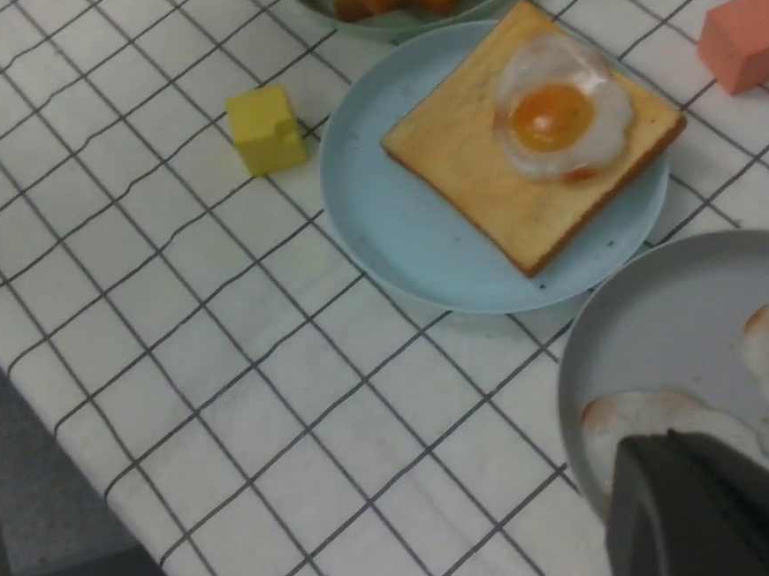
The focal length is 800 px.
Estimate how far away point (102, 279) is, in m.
0.468
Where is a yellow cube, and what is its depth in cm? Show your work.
Location: (261, 117)
Endpoints: (252, 90), (277, 170)
Apparent size = √((277 − 252)² + (170 − 90)²) = 84 px
Real size ≈ 4.7 cm
Depth = focal length × real size / apparent size = 800 × 4.7 / 84 = 44.8 cm
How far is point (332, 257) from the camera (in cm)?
44.8
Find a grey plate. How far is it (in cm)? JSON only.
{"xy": [658, 326], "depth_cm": 39.9}
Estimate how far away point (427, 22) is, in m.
0.497
